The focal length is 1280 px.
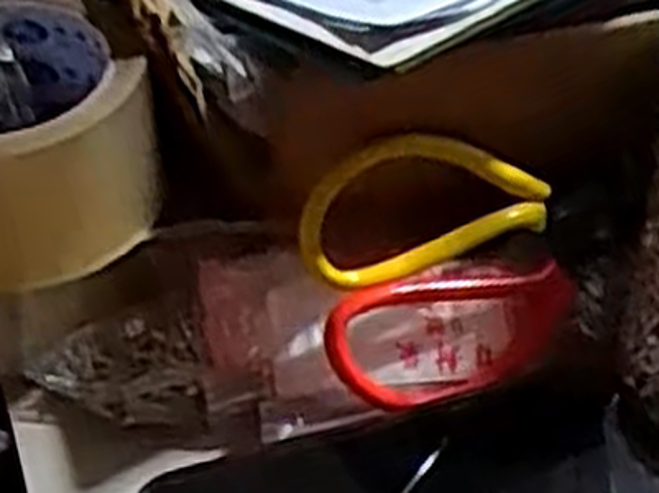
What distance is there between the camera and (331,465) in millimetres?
420

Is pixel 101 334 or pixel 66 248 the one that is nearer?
pixel 66 248

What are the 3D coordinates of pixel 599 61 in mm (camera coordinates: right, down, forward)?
(90, -62, 428)

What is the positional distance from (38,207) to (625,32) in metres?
0.194

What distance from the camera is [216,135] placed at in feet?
1.397

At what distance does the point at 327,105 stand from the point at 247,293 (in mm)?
74

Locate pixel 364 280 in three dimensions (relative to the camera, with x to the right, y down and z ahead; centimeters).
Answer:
(1.1, 1.1, 41.1)

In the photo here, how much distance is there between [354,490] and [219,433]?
0.163 feet

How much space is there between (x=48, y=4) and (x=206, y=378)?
0.134 meters

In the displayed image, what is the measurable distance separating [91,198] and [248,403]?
88 millimetres

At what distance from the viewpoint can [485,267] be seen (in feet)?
1.430

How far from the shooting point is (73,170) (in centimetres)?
38.2

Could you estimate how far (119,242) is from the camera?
41.3 cm

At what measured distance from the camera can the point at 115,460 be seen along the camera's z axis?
431mm

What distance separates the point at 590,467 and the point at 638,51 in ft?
0.622

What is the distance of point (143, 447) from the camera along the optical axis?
432mm

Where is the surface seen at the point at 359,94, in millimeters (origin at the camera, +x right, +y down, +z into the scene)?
(9, -47, 399)

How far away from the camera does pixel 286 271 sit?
443 millimetres

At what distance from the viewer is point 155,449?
43.0cm
